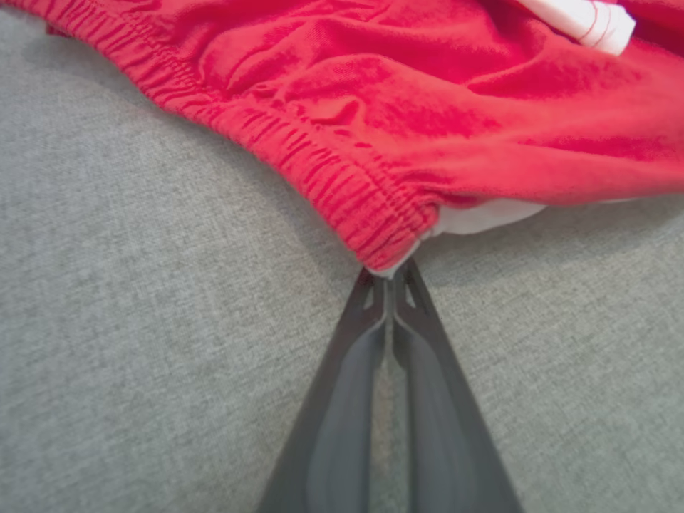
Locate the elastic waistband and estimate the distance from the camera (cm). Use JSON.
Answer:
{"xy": [363, 206], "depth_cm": 9.0}

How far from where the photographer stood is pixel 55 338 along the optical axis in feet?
0.317

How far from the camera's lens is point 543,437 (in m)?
0.090

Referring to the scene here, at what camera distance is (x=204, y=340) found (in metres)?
0.097

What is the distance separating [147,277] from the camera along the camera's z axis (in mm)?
104

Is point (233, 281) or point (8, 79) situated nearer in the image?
point (233, 281)

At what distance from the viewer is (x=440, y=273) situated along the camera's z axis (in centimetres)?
10.6

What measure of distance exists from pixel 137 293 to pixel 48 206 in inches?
1.78

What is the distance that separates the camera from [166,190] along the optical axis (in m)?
0.117

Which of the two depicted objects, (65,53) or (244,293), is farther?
(65,53)

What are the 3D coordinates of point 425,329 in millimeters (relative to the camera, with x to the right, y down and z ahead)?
(18, 16, 75)

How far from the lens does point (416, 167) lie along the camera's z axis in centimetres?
9.0

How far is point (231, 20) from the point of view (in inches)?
5.23

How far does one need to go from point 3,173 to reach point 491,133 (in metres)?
0.163

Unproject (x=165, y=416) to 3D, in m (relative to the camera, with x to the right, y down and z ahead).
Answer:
(-0.043, 0.039, 0.090)

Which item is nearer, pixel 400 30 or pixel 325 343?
pixel 325 343

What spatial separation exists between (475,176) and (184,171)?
0.093 meters

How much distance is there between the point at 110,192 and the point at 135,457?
0.257 ft
